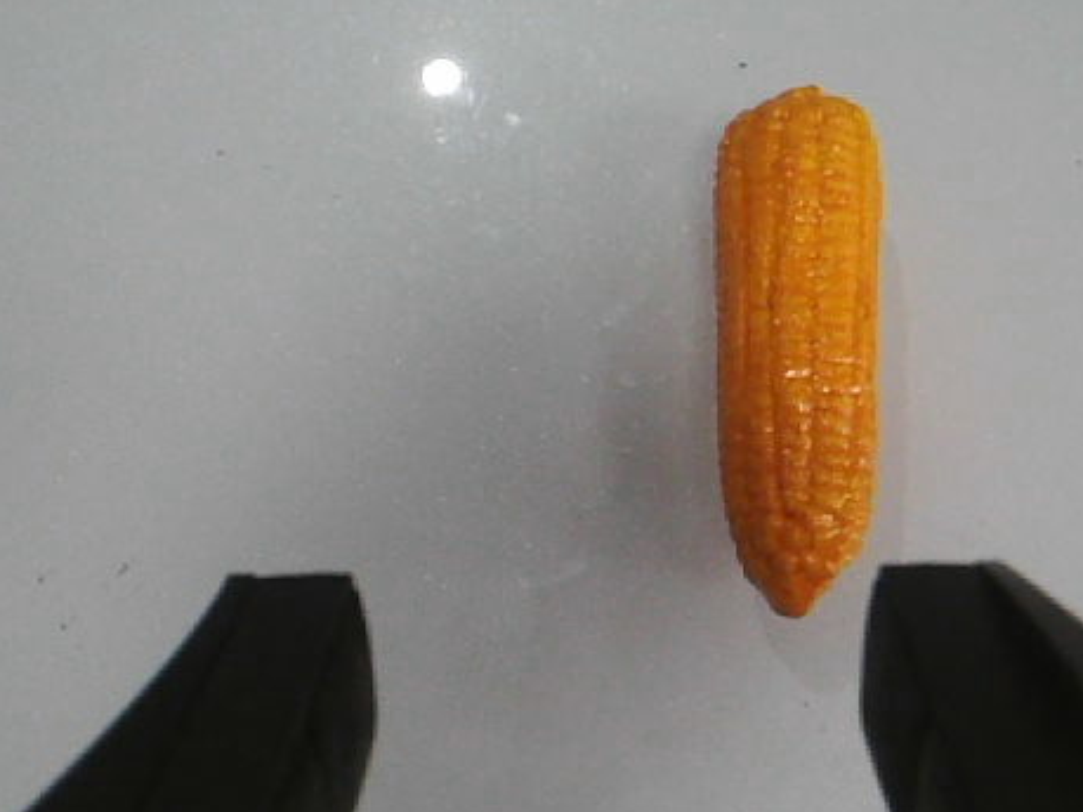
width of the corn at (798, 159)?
4 centimeters
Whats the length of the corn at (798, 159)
13 centimeters
